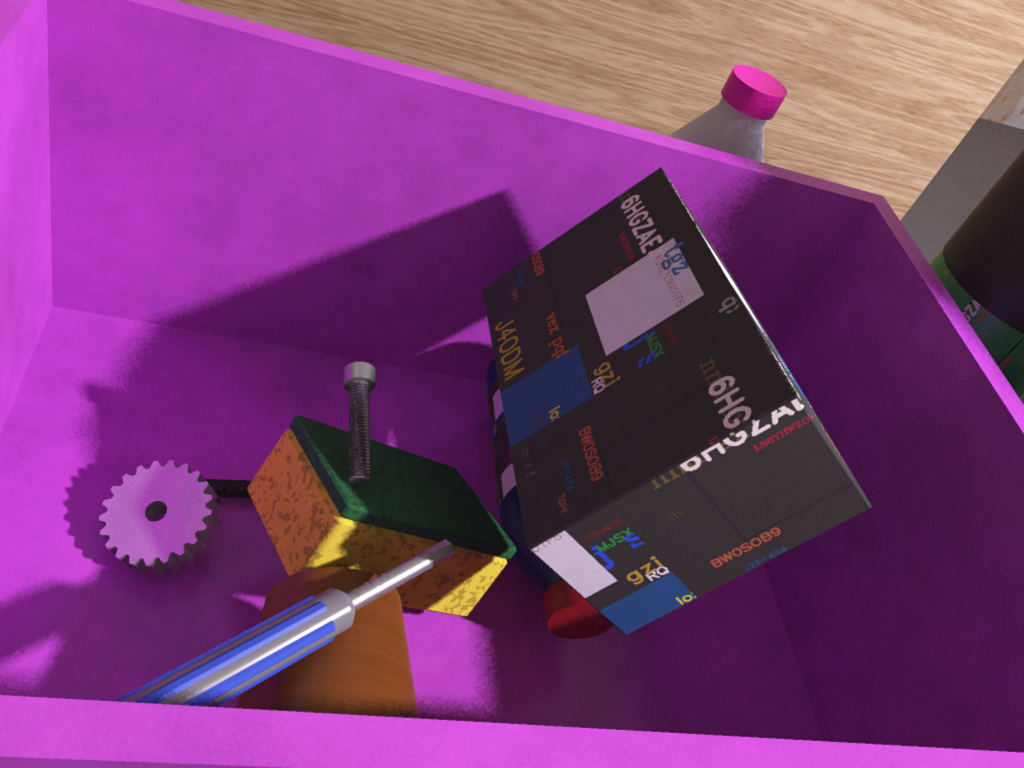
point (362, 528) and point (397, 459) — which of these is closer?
point (362, 528)

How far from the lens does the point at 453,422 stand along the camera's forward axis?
1.579ft

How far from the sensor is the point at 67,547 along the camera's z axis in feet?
1.19

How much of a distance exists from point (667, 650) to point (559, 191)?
22.4cm

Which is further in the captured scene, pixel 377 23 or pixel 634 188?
pixel 377 23

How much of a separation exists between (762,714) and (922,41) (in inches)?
26.66

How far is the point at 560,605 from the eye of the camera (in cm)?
37.4

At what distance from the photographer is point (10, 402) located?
395 mm

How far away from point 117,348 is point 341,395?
111mm

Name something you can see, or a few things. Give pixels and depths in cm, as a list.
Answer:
- gear (143, 510): 36.1 cm
- bolt (359, 422): 33.5 cm

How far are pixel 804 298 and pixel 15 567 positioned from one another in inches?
15.69

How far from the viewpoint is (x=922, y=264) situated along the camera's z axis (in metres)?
0.42

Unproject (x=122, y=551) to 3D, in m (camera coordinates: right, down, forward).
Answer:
(-0.154, 0.066, 0.353)

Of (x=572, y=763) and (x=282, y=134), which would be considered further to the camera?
(x=282, y=134)

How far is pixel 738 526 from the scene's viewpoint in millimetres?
290

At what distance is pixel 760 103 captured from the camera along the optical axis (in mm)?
439

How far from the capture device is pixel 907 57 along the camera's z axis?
83.6 cm

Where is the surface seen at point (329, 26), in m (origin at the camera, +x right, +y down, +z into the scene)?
(-0.154, -0.302, 0.756)
